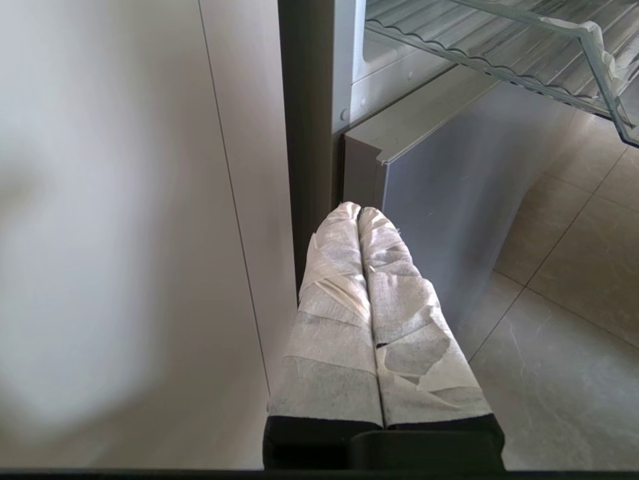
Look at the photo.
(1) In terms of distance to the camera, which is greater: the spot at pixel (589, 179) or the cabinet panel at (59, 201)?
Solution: Given the spot at pixel (589, 179) and the cabinet panel at (59, 201), the farther one from the lens is the spot at pixel (589, 179).
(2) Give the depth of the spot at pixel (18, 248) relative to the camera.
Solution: In camera coordinates, the spot at pixel (18, 248) has a depth of 26.3 cm.
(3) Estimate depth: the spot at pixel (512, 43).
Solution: The camera sees the spot at pixel (512, 43) at a depth of 43.1 cm.
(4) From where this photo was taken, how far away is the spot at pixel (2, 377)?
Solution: The estimated depth of the spot at pixel (2, 377) from the camera is 29.8 cm.
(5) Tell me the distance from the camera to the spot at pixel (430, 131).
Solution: The spot at pixel (430, 131) appears at a camera distance of 41.9 cm.
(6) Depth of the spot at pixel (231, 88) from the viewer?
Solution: The spot at pixel (231, 88) lies at roughly 32.6 cm from the camera.
